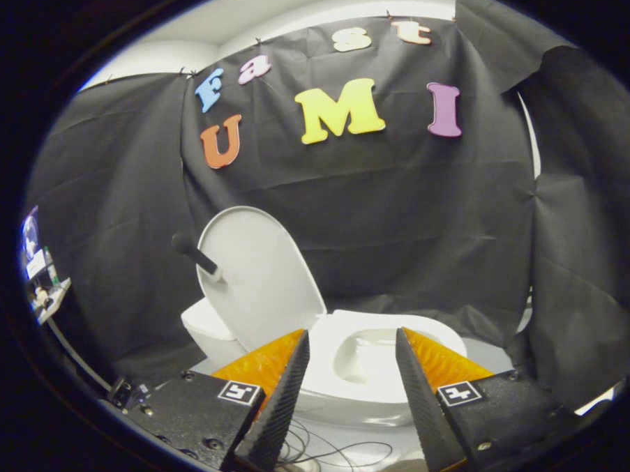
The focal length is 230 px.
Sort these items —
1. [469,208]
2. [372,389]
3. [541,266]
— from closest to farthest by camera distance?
[372,389] → [541,266] → [469,208]

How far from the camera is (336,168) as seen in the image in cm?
98.7

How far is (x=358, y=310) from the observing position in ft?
3.999

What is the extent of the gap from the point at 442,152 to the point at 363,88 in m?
0.492

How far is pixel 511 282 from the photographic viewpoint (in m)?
0.693

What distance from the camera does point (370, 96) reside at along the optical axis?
0.791 meters

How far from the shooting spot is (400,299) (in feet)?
3.698

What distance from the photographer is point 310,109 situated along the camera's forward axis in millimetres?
910

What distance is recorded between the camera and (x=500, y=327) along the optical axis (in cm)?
72.2

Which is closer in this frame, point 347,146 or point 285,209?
point 347,146

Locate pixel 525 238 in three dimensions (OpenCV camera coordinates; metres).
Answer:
(0.838, 0.000, 0.611)

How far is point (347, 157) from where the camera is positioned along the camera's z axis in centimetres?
95.0

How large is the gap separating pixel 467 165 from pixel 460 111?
0.965 feet

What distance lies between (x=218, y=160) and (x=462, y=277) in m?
1.502

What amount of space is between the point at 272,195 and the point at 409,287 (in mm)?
908

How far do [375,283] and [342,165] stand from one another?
70.3 cm

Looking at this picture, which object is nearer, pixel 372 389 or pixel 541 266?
pixel 372 389

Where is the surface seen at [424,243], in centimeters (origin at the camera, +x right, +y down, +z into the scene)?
(51.1, 3.9, 96.8)

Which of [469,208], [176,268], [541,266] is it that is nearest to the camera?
[541,266]

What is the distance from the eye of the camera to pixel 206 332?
397mm

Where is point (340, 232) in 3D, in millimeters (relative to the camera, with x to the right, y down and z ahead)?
(125, -20, 1093)

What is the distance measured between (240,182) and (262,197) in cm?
17.9

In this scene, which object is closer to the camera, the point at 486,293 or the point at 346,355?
the point at 346,355
